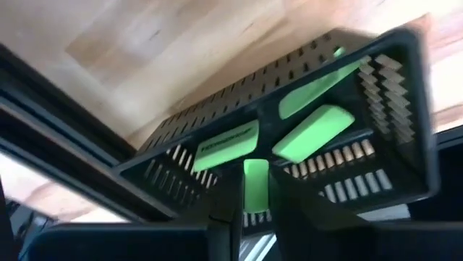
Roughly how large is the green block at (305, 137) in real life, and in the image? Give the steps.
Physical size ≈ 5.3 cm
Edge pixels: (281, 156), (343, 109)
Apparent size = √((343 − 281)² + (156 − 109)²) = 78 px
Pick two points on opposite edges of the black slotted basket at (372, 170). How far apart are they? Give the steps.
Physical size ≈ 14.2 cm
Edge pixels: (138, 151), (428, 108)
Apparent size = √((428 − 138)² + (151 − 108)²) = 293 px
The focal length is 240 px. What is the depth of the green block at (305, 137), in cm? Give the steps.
Depth = focal length × physical size ÷ apparent size = 240 × 5.3 ÷ 78 = 16.3 cm
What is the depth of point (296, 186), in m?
0.081
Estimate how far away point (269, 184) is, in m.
0.096
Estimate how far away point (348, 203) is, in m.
0.154
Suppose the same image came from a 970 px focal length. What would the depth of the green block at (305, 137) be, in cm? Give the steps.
Depth = focal length × physical size ÷ apparent size = 970 × 5.3 ÷ 78 = 65.9 cm
